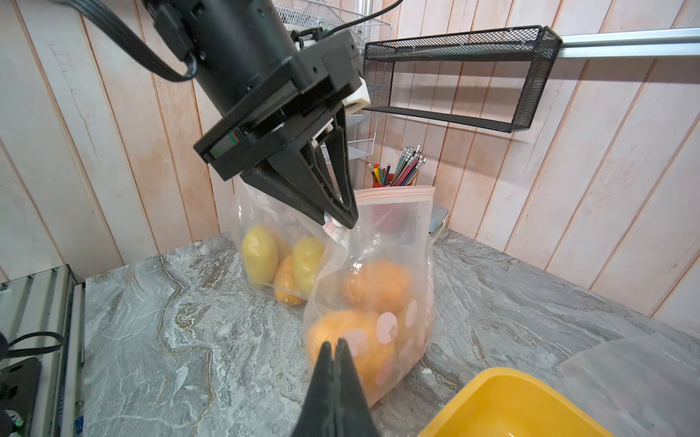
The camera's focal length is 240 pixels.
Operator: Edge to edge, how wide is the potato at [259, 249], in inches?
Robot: 2.2in
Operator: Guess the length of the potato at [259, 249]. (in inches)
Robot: 3.4in
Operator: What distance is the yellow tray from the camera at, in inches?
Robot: 10.0in
